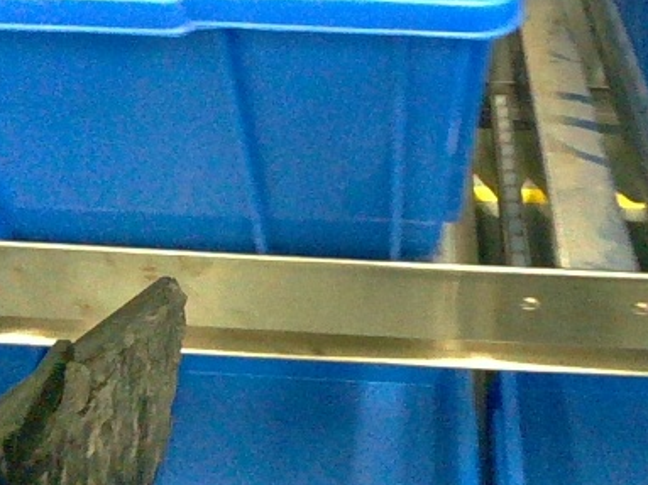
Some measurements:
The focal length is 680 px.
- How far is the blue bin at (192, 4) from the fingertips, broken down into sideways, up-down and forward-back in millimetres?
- Left 75 mm, up 1 mm, forward 141 mm.
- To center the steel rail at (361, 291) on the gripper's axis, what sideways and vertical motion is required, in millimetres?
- Left 22 mm, down 131 mm.
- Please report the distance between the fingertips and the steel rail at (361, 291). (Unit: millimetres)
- 201 mm.
